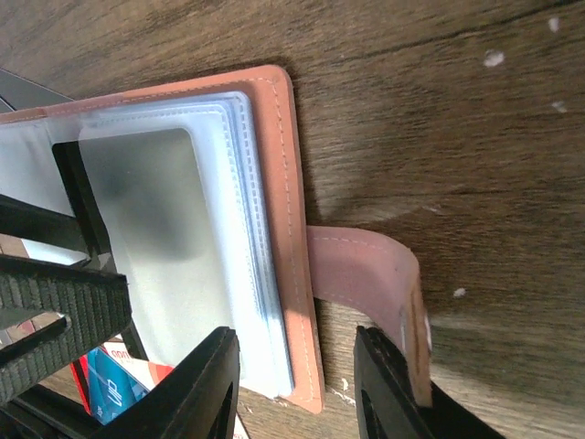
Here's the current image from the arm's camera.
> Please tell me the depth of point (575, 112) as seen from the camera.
In this image, the depth of point (575, 112) is roughly 6.0 centimeters.
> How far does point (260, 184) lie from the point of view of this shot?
Along the camera's viewing axis, point (260, 184) is 9.1 centimeters out.
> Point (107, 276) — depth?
Relative to the camera, point (107, 276) sits at a depth of 9.4 centimeters.
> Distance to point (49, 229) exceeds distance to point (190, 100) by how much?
Compared with point (190, 100), point (49, 229) is farther from the lens by 3.0 centimeters.
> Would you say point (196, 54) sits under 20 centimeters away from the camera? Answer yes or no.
yes
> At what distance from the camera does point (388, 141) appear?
Seen from the camera, point (388, 141) lies at a depth of 7.8 centimeters.
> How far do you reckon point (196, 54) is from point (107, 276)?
A straight line from point (196, 54) to point (107, 276) would be 6.4 centimeters long.
